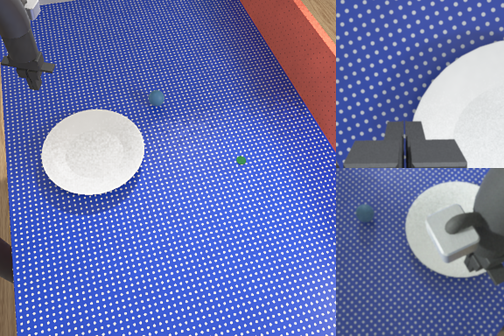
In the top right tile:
**Question:** hmm, the plate at pixel 502,109... left of my hand or right?
**Answer:** Right

**Question:** What is the remaining forward travel for the fingers to reach the plate at pixel 502,109?
**Answer:** About 144 mm

